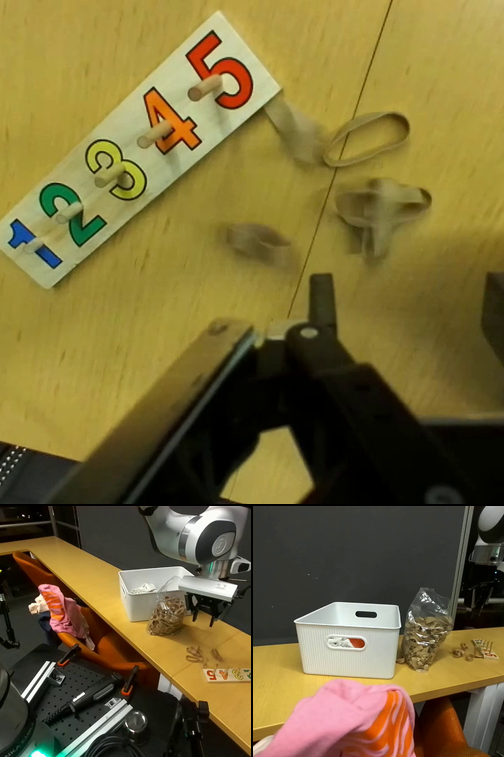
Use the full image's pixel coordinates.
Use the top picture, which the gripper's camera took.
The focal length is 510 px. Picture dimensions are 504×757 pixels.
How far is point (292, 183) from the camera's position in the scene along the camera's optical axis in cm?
32.6

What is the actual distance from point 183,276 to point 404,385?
0.181 metres

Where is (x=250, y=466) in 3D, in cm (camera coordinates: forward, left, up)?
(43.2, 0.1, -17.8)

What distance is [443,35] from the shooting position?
27.4 cm

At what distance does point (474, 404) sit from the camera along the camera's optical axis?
1.213ft

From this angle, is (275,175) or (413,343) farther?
(413,343)

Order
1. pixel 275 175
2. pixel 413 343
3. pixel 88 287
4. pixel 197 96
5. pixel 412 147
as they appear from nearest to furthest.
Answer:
pixel 197 96
pixel 412 147
pixel 275 175
pixel 413 343
pixel 88 287

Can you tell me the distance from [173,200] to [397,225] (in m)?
0.147

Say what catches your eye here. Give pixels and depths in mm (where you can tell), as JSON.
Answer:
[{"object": "table", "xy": [471, 63], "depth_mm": 276}, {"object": "board", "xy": [242, 49], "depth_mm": 289}, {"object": "blurred band", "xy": [259, 243]}]

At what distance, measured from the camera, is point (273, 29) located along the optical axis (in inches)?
11.45

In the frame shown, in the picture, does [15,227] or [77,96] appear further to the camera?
[15,227]

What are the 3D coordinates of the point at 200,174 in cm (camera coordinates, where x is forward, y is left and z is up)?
(33.5, 3.2, 5.0)

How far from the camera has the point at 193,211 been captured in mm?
346

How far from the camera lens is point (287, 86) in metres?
0.302

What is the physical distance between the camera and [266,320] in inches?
14.65

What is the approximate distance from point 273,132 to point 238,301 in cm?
12.4

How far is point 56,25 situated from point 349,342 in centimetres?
27.2

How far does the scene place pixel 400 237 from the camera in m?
0.327
